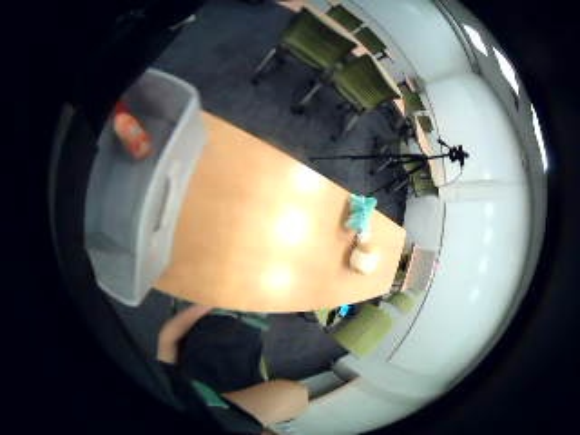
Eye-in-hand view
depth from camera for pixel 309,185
41.3 centimetres.

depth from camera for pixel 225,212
30.3 centimetres.

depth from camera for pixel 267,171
35.0 centimetres.

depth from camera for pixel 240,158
31.6 centimetres.

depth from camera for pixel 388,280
73.4 centimetres.

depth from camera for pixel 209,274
28.2 centimetres.

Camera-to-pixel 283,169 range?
37.1 centimetres.

